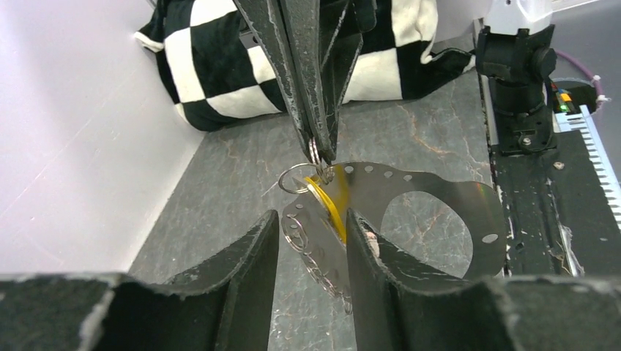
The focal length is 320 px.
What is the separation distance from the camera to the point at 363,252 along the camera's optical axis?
9.6cm

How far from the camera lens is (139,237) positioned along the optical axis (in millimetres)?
726

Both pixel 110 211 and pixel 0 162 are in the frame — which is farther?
pixel 110 211

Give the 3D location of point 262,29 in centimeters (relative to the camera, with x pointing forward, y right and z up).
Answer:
(12.6, -2.1, 5.9)

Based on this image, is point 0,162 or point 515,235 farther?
point 0,162

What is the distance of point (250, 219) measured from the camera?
0.61 metres

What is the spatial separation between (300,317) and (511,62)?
44.6 centimetres

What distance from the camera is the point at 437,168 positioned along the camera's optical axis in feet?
1.65

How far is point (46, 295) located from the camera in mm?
32

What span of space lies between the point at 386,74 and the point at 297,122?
51.7 centimetres

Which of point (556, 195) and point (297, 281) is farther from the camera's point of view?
point (297, 281)

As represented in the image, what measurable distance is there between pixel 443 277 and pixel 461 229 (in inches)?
15.30

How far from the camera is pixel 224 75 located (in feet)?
2.26

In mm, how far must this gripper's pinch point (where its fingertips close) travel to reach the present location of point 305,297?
350

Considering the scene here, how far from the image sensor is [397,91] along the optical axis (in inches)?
24.48

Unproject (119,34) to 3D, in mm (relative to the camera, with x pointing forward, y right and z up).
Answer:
(739, -463, 335)

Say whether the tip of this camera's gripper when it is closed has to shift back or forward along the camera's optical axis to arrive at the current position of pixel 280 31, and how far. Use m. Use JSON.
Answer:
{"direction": "back", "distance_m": 0.025}

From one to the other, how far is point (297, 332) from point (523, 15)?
495 mm

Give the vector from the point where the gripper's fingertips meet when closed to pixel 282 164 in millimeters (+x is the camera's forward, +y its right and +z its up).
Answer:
(526, -69, 45)

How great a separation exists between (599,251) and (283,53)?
0.41 m

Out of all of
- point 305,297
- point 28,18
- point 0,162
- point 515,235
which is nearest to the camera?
point 515,235

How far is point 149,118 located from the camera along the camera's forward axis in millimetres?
790

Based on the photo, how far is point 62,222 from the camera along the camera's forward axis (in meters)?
0.60

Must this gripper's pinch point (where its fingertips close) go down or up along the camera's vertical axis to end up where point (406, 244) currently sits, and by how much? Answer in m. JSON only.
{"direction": "down", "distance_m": 0.077}

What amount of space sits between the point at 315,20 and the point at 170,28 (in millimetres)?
756

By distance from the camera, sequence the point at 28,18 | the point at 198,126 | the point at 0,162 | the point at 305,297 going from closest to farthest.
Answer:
the point at 305,297 < the point at 0,162 < the point at 28,18 < the point at 198,126

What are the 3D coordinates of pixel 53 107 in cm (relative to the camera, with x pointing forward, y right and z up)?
(60.9, -51.0, 13.5)
